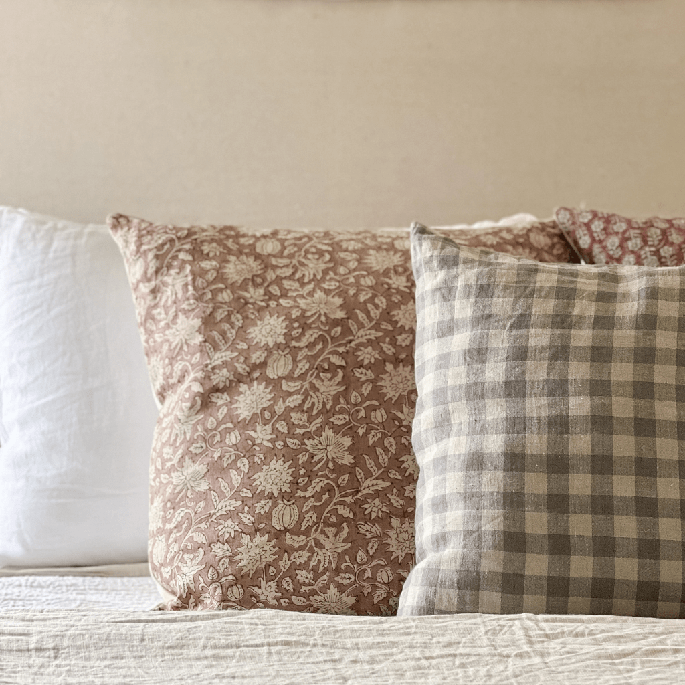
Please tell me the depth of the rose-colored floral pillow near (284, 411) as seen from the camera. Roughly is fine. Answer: 154 cm.
